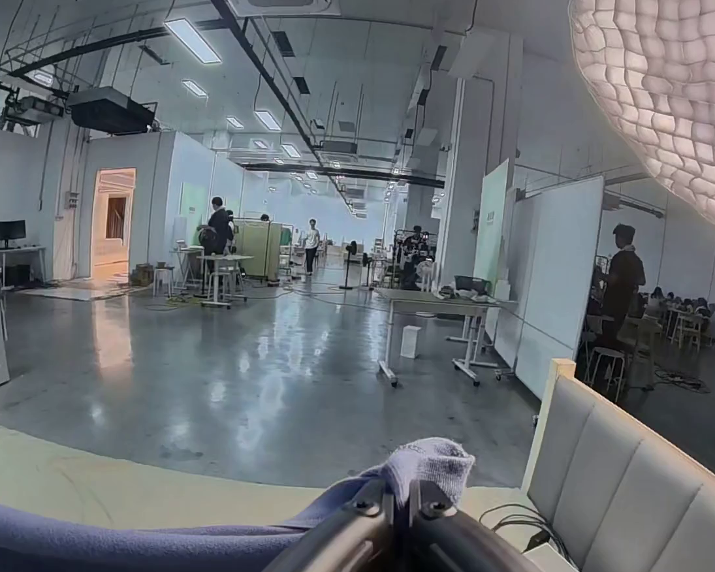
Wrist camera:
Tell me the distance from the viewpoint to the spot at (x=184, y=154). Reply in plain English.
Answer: About 6.51 metres.
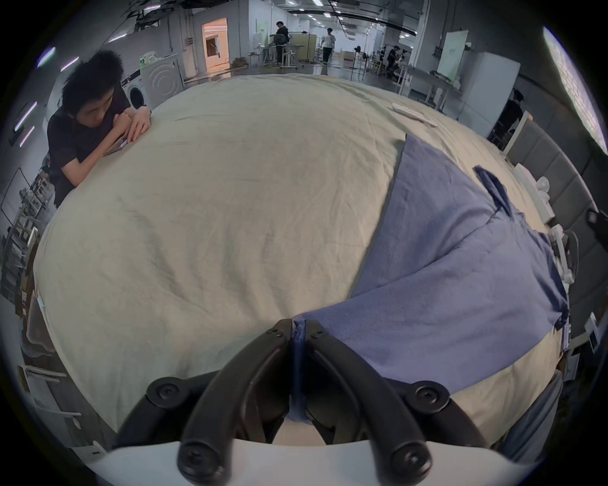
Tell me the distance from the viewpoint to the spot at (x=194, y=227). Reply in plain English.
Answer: About 0.15 metres.
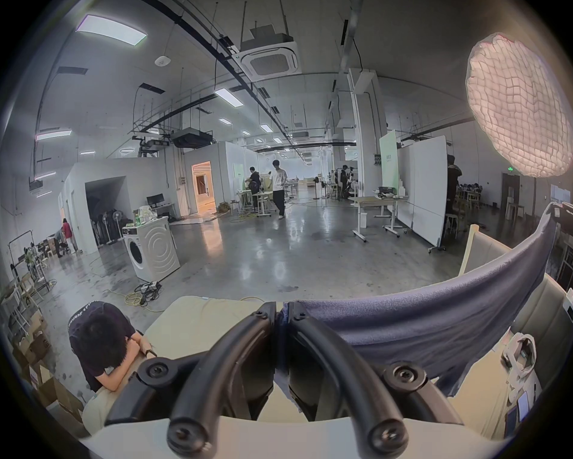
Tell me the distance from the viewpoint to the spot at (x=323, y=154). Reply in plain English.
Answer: About 6.36 metres.
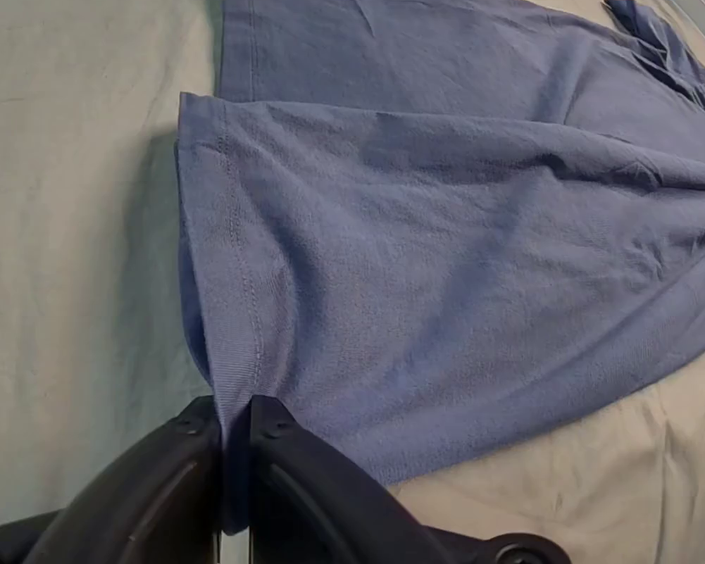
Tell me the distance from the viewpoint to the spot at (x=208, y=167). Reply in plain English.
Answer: About 0.15 metres.
